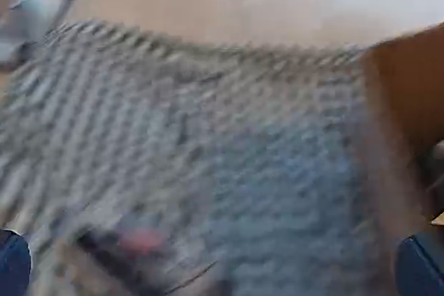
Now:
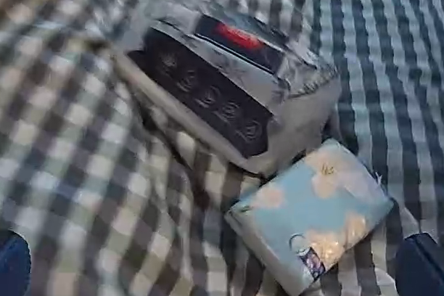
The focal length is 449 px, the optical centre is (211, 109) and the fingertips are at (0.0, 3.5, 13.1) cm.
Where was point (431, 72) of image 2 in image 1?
[312, 228]
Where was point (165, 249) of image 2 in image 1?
out of view
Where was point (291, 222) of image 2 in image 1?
out of view
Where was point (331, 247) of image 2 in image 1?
out of view
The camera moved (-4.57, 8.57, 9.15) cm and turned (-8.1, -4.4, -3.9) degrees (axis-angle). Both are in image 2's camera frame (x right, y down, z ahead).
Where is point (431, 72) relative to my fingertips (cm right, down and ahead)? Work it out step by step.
In image 1: (312, 228)
Lens distortion: too large to triangulate
Depth by eye: about 29.8 cm
Right of the camera: about 16.0 cm
Down from the camera: about -2.7 cm
From the fingertips = (right, down, depth) - fingertips = (16.0, -2.7, 29.8) - (0.0, 3.5, 13.1) = (16.0, -6.2, 16.7) cm
Between the fingers? no
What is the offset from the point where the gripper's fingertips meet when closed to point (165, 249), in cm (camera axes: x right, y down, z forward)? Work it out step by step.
In image 1: out of view, so can't triangulate
Depth by eye: about 18.6 cm
Right of the camera: about -2.0 cm
Down from the camera: about 6.0 cm
From the fingertips = (right, down, depth) - fingertips = (-2.0, 6.0, 18.6) - (0.0, 3.5, 13.1) = (-2.0, 2.5, 5.5) cm
Between the fingers? no
